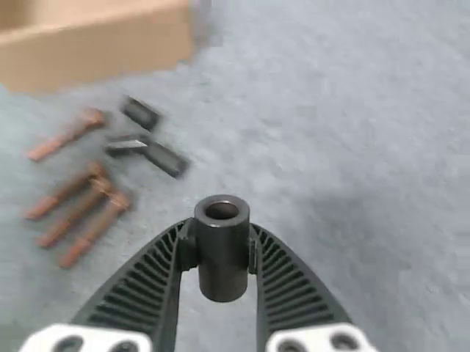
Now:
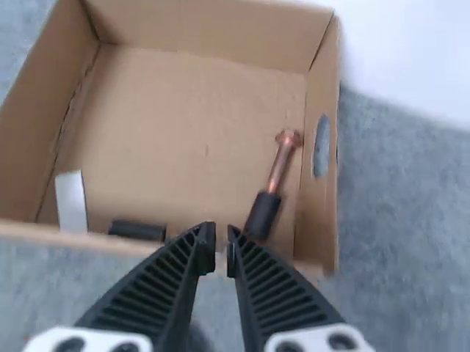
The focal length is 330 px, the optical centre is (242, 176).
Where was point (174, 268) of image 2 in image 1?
on the gripper
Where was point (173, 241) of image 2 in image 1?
on the gripper
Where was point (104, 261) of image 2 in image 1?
[74, 92]
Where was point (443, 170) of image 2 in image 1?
out of view
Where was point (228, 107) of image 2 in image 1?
out of view
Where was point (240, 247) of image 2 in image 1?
on the gripper
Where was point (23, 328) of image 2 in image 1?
[35, 139]
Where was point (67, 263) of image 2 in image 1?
[50, 100]
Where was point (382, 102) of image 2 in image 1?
out of view
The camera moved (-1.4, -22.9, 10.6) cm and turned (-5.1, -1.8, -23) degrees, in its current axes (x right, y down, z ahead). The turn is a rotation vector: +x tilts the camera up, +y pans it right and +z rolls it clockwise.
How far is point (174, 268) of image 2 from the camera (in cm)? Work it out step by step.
In image 1: it moves with the camera, so can't triangulate
Depth ≈ 10.4 cm
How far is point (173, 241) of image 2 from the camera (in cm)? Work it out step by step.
In image 1: it moves with the camera, so can't triangulate
Depth ≈ 11.5 cm
